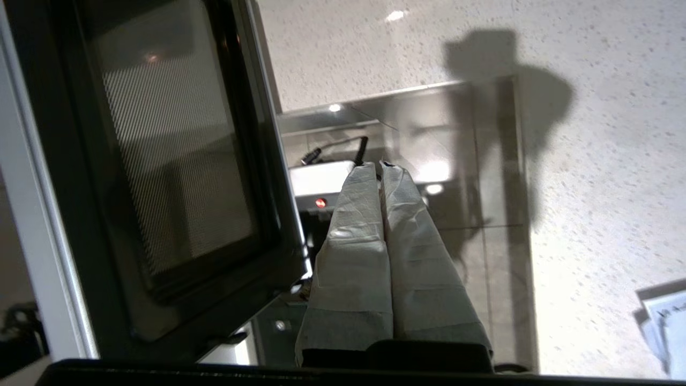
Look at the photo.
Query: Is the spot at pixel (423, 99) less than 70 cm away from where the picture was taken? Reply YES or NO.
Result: YES
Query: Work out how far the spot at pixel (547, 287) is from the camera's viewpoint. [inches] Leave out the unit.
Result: 14.8
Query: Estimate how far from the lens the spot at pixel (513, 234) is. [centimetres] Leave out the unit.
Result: 38.3
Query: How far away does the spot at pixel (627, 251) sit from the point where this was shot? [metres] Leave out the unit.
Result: 0.347
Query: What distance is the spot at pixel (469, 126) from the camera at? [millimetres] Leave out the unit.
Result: 381
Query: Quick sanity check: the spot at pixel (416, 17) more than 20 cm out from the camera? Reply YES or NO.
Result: YES
